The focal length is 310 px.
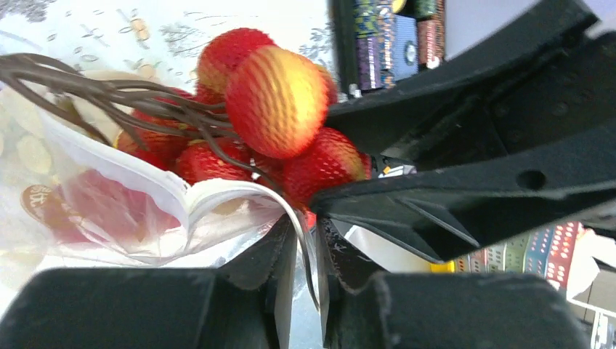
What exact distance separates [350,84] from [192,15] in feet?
0.73

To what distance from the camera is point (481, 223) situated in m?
0.14

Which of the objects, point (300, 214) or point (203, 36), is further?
point (203, 36)

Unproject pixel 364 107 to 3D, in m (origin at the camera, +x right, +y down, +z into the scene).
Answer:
(0.024, -0.031, 0.139)

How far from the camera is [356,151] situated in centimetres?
13.4

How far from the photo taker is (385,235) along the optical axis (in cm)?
14.6

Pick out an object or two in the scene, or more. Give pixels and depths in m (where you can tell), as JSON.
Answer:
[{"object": "clear zip-top bag", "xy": [109, 211]}, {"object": "zipper strip", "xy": [240, 190], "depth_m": 0.135}]

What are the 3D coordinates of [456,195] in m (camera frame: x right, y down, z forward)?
(0.056, 0.007, 0.119)

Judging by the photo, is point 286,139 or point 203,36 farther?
point 203,36

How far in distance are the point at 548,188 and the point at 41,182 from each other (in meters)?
0.30

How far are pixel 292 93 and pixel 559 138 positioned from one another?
0.11 meters

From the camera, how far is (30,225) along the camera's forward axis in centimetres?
22.1

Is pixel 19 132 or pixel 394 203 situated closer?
pixel 394 203

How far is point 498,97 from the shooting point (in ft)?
0.47

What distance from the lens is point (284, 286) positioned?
9.1 centimetres

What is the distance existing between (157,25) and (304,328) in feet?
1.40

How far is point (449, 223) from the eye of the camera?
5.31 inches

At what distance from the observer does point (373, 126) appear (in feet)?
0.49
